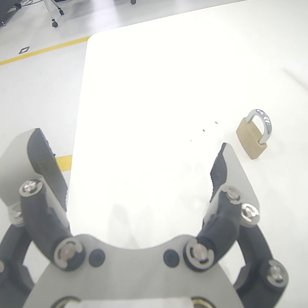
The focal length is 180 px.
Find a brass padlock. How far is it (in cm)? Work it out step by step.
Position in the image: (252, 138)
Edge pixels: (241, 119), (266, 144)
Apparent size = sqrt((266 - 241)**2 + (144 - 119)**2) = 35 px
Physical size ~ 4.2 cm
Depth = focal length * physical size / apparent size = 180 * 4.2 / 35 = 21.6 cm
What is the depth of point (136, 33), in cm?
44.0
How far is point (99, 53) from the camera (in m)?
0.422
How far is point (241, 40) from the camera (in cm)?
35.1
